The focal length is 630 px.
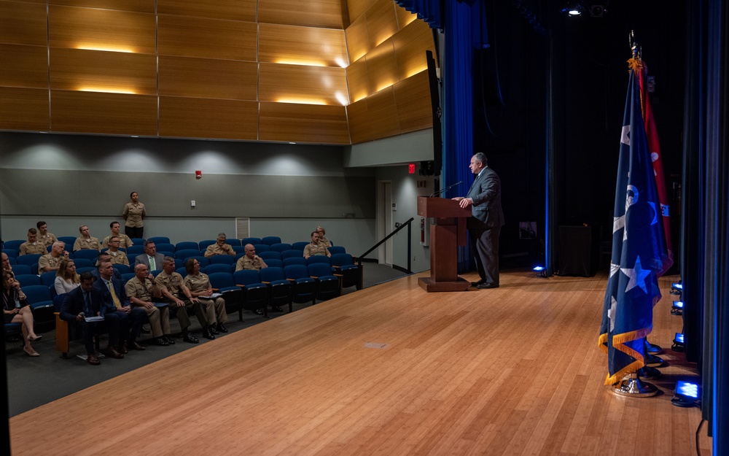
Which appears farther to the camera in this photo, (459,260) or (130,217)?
(130,217)

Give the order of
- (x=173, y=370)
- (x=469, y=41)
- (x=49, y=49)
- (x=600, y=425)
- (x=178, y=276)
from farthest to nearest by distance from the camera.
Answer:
(x=49, y=49), (x=469, y=41), (x=178, y=276), (x=173, y=370), (x=600, y=425)

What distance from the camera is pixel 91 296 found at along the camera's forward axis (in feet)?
21.5

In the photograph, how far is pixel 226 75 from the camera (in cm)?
1302

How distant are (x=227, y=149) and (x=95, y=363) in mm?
8273

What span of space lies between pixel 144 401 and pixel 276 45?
1051cm

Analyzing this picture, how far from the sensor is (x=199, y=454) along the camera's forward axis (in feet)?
10.5

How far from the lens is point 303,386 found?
4.26m

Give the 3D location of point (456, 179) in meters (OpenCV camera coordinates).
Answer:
(1.36, -0.71, 9.30)

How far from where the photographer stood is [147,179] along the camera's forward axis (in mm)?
13422

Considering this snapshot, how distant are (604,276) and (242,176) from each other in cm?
822

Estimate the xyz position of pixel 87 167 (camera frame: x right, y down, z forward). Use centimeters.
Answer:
(-578, -126, 1315)

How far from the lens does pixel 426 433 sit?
3393 mm

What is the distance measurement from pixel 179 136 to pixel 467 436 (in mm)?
10903

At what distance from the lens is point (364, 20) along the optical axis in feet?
41.1

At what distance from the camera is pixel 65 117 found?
12.3 m

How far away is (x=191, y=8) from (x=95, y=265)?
615 centimetres

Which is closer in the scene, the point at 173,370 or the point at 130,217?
the point at 173,370

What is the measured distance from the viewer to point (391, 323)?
238 inches

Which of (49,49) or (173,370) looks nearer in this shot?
(173,370)

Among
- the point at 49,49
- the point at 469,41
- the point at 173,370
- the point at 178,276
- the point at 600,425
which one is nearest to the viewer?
the point at 600,425

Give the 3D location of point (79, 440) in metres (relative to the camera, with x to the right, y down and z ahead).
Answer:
(-1.55, 1.16, 3.44)

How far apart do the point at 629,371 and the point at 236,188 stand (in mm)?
11136
